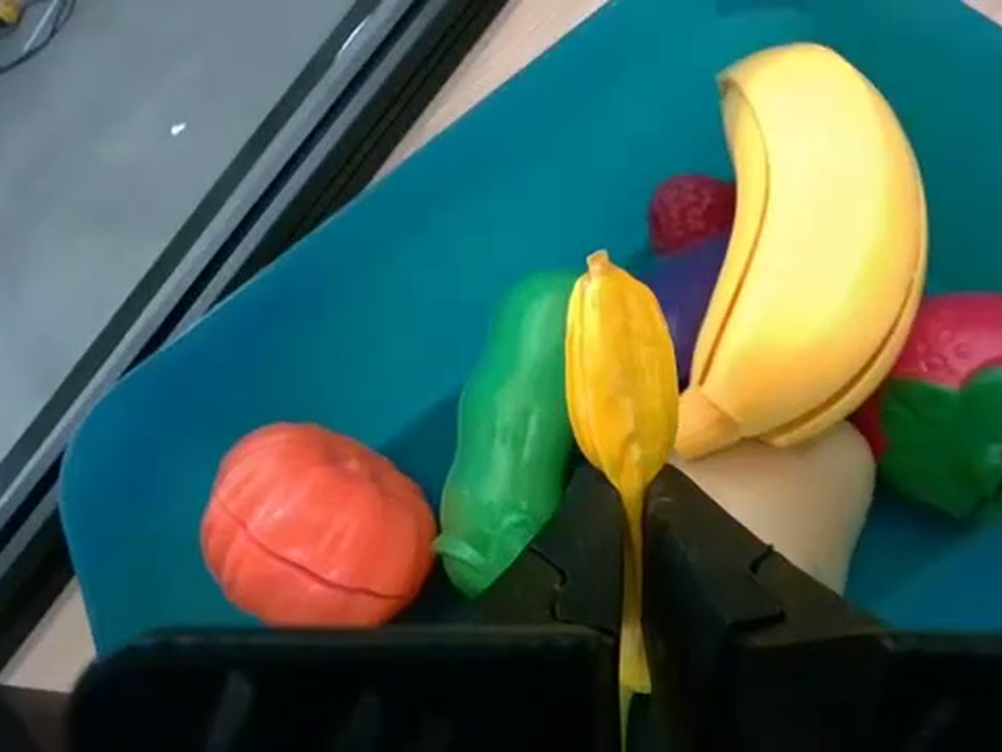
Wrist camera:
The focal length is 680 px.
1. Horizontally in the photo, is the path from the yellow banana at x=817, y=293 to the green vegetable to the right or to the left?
Left
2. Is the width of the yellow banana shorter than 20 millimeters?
No
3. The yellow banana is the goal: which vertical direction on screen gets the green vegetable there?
Up
